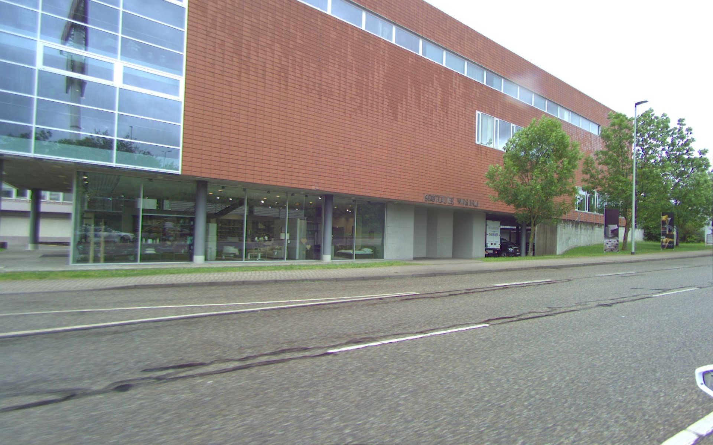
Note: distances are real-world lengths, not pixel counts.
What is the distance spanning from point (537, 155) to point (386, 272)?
1503 cm

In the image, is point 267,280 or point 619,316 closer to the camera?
point 619,316

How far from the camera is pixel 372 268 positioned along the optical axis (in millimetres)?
14127

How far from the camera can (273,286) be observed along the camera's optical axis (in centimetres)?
1056

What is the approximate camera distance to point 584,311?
7.02 metres

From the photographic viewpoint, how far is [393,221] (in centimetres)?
2683

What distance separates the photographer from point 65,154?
14.1 m

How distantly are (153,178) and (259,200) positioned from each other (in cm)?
1267

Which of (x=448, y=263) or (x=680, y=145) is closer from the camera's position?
(x=448, y=263)

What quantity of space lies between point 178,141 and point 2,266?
25.4ft

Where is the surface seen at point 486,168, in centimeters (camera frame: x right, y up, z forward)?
(856, 365, 2465)

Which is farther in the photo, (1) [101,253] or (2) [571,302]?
(1) [101,253]

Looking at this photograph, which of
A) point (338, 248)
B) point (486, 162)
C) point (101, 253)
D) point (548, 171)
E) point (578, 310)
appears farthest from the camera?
point (338, 248)

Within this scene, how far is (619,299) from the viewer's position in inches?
332

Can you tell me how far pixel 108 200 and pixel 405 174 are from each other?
4112 centimetres

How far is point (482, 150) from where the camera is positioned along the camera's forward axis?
29.9m

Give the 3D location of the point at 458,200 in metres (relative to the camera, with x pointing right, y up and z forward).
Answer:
(7.58, 1.85, 28.04)

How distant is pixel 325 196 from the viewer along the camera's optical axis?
2276 centimetres

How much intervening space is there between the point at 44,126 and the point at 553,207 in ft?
87.9

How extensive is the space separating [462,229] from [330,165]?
15299mm

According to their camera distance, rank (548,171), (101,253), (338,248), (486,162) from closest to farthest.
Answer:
(101,253) → (548,171) → (486,162) → (338,248)

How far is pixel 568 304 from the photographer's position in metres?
7.72

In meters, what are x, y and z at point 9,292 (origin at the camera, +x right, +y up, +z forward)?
(-8.76, -1.63, 9.16)
